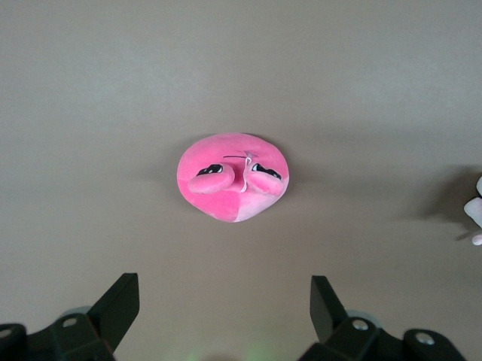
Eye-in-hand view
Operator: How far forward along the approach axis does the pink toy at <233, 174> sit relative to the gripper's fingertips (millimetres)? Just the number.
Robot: 253
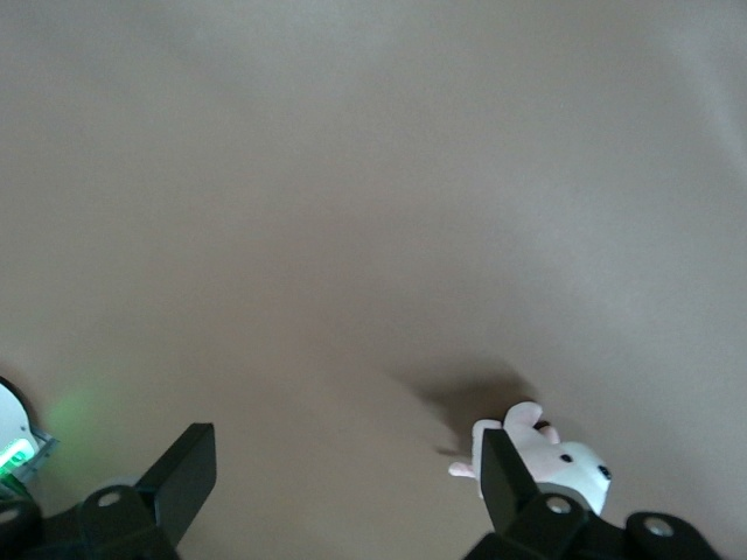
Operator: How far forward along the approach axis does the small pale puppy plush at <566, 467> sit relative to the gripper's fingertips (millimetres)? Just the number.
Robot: 248
